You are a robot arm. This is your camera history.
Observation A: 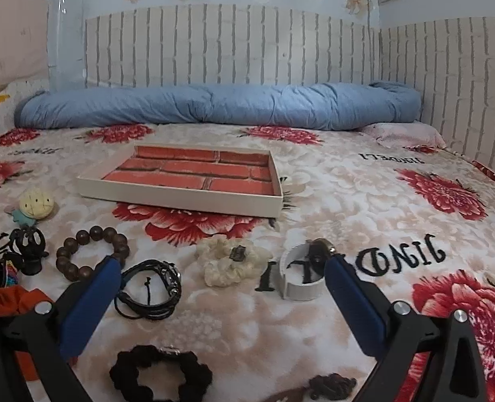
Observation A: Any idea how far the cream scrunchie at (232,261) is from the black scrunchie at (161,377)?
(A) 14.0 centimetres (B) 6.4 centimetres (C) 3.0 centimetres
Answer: (A) 14.0 centimetres
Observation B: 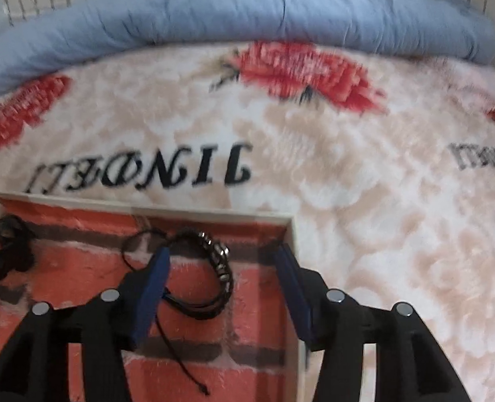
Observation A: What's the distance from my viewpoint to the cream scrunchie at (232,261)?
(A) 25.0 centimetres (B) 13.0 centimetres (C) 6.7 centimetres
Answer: (A) 25.0 centimetres
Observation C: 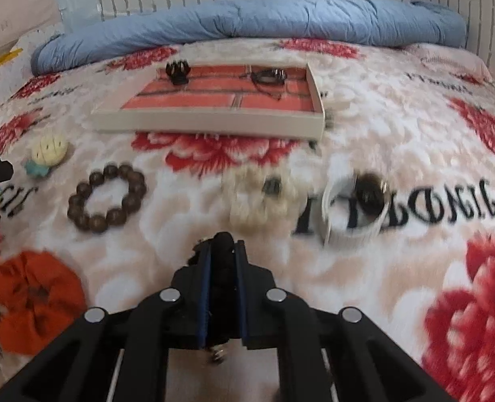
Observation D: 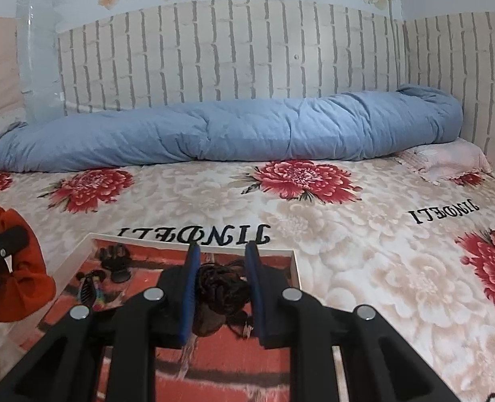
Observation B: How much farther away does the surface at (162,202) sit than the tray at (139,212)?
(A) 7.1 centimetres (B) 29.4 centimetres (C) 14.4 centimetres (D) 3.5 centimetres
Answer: (D) 3.5 centimetres
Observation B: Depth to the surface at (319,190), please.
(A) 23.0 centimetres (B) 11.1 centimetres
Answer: (A) 23.0 centimetres
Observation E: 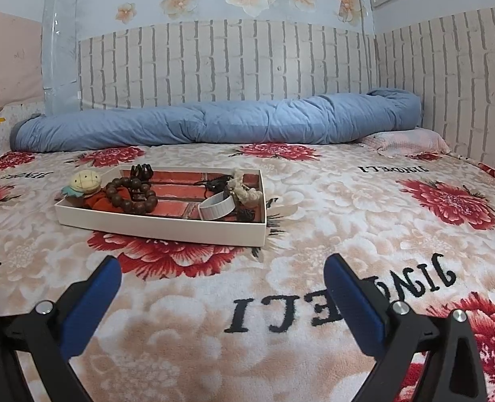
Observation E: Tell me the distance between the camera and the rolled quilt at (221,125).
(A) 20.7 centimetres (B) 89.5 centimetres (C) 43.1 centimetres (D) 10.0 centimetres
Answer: (B) 89.5 centimetres
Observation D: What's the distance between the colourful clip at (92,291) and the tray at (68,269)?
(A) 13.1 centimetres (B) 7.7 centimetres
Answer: (B) 7.7 centimetres
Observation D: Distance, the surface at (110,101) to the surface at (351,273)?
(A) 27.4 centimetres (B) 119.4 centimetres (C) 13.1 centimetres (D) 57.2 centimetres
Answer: (B) 119.4 centimetres
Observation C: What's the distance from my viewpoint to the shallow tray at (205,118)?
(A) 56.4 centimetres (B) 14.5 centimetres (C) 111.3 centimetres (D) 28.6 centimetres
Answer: (D) 28.6 centimetres
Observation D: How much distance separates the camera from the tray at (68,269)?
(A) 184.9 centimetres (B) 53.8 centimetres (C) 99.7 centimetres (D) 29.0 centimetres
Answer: (D) 29.0 centimetres
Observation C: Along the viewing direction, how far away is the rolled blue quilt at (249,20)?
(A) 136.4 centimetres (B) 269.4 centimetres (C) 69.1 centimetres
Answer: (C) 69.1 centimetres
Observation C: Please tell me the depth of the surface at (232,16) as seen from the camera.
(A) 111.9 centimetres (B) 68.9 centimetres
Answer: (B) 68.9 centimetres
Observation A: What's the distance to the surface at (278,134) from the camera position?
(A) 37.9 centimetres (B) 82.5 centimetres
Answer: (B) 82.5 centimetres
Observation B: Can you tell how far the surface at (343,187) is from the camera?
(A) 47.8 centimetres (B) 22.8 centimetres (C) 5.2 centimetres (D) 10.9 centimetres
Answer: (B) 22.8 centimetres
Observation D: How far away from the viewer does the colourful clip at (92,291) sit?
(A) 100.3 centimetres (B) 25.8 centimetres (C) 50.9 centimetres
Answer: (B) 25.8 centimetres
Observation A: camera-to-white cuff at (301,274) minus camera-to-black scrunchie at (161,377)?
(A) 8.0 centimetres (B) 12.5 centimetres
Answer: (B) 12.5 centimetres
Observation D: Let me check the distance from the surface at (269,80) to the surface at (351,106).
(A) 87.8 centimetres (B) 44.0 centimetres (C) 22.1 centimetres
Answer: (B) 44.0 centimetres
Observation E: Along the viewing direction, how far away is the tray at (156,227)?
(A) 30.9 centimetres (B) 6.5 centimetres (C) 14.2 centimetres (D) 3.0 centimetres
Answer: (A) 30.9 centimetres
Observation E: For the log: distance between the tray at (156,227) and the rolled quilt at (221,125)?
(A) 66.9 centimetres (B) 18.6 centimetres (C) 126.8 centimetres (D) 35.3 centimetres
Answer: (A) 66.9 centimetres
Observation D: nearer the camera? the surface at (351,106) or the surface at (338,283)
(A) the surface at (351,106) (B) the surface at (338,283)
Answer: (B) the surface at (338,283)
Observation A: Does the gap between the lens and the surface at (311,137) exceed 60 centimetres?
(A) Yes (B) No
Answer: (A) Yes
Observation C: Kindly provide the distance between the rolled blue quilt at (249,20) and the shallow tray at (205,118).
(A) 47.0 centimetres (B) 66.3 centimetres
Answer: (B) 66.3 centimetres
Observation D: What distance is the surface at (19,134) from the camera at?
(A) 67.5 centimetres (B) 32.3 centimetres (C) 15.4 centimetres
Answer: (A) 67.5 centimetres
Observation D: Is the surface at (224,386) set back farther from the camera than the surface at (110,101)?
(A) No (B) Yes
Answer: (A) No
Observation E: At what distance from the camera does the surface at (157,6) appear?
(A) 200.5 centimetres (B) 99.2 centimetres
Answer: (B) 99.2 centimetres
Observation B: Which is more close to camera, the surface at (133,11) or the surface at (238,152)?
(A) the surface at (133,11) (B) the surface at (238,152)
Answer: (B) the surface at (238,152)
